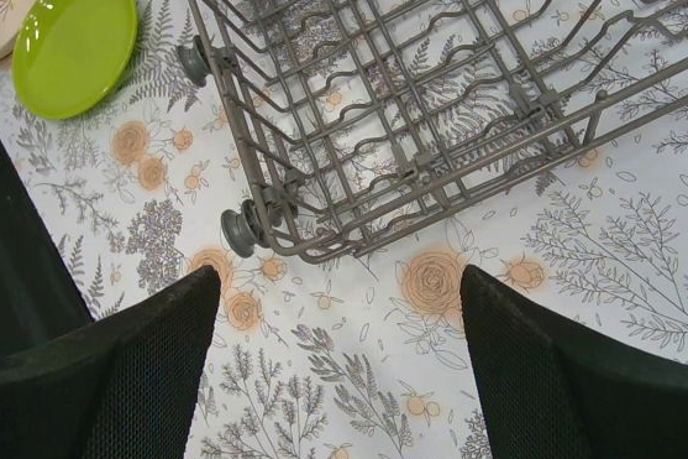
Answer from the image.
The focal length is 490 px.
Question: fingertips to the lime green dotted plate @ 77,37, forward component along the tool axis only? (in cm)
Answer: 34.5

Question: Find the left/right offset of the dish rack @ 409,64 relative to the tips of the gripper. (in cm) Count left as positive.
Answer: -4.8

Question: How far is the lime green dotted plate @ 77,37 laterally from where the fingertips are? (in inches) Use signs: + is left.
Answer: +10.1

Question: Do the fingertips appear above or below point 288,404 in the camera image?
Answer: above

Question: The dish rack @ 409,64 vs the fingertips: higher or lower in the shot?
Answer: higher

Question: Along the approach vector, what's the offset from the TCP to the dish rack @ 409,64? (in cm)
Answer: 22.2

